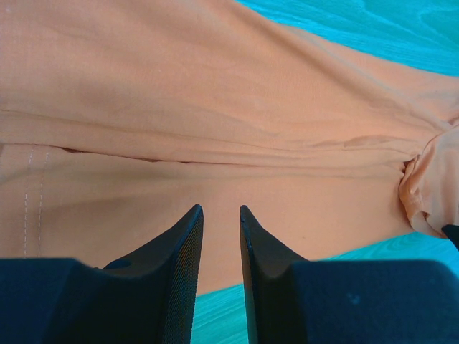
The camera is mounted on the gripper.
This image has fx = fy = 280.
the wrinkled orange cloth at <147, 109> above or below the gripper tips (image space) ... above
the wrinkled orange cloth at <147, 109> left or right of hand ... left
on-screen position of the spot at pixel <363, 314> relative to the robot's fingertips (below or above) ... below
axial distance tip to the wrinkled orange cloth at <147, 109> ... 0.06m
